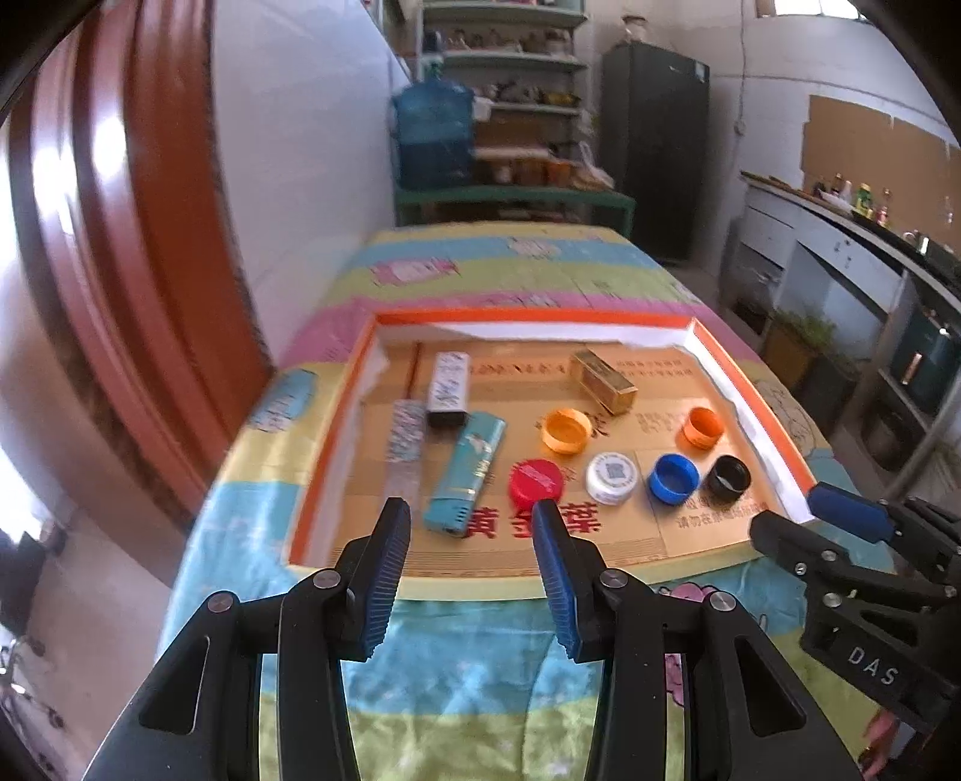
Would pushing the teal lighter to the left, as seen from the camera, move it toward the orange cap at (700, 427)?

no

If you counted objects on each side of the photo's vertical midline, which side's count, right or left, would include the orange cap at (700, 427)?

right

